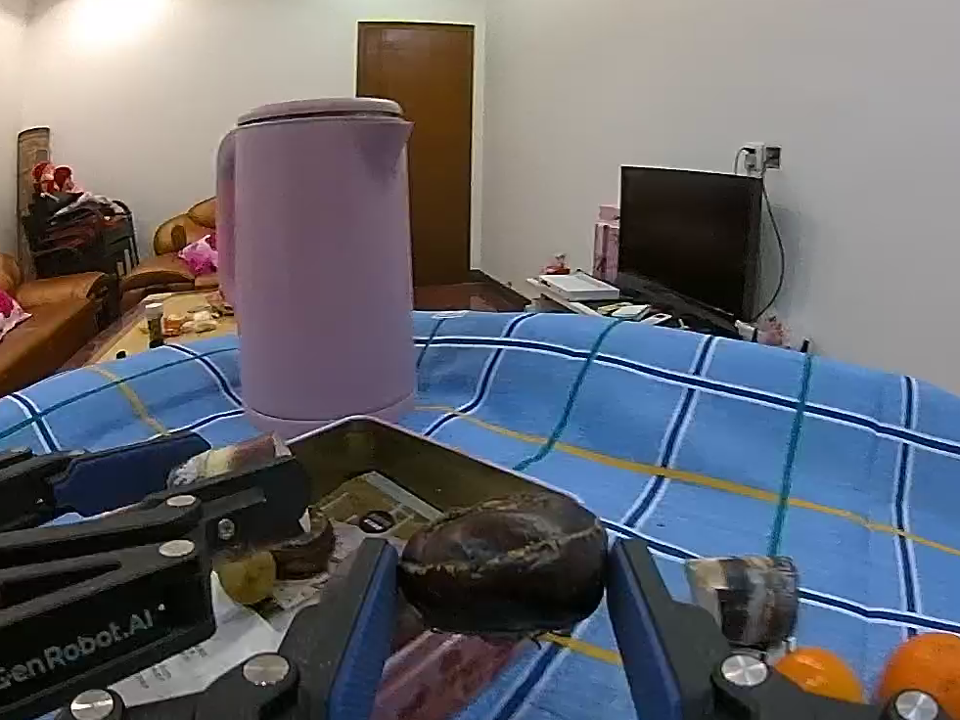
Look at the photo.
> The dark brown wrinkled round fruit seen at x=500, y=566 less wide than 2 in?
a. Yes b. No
a
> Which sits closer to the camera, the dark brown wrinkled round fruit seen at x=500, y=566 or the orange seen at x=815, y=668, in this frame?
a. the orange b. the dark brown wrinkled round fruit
b
